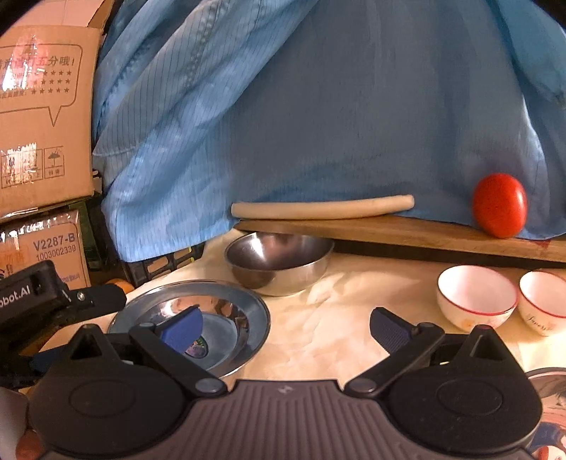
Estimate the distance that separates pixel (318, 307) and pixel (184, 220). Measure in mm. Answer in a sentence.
The estimated distance from pixel (184, 220) to pixel (318, 307) is 195 mm.
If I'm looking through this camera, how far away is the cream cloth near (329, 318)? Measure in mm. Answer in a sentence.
Relative to the camera, the cream cloth near (329, 318) sits at a depth of 243 mm.
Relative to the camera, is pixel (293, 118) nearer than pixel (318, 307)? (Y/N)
N
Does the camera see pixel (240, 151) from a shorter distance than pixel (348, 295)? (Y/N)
N
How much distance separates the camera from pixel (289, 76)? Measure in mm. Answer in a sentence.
The camera depth at pixel (289, 76) is 284 mm.
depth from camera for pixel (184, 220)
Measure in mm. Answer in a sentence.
The estimated depth of pixel (184, 220) from the camera is 314 mm.
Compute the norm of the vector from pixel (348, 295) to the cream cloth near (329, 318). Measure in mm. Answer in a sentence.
A straight line from pixel (348, 295) to the cream cloth near (329, 318) would be 45 mm long.
